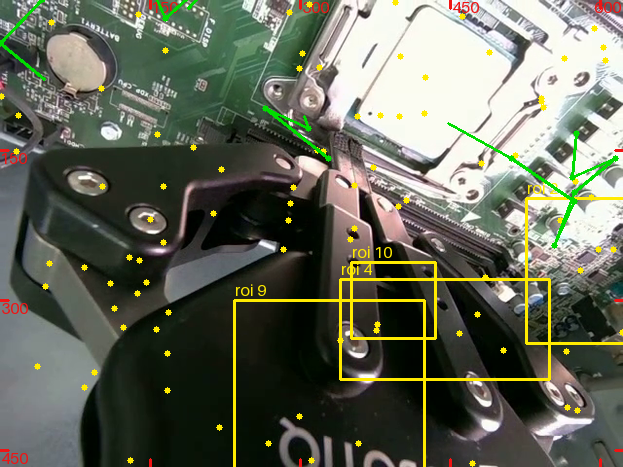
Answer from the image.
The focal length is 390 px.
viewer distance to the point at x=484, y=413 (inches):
2.8
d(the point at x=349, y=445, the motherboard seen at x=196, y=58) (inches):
5.1
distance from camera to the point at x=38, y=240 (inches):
2.9
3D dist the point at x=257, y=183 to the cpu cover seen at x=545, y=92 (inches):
4.2
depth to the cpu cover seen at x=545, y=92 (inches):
5.3
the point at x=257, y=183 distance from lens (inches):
4.2
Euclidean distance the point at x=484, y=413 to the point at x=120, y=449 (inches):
2.4
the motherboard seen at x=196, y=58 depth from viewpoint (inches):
5.4
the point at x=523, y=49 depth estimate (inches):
5.0
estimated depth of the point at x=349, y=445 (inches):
2.4
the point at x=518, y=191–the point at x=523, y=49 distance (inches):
2.4
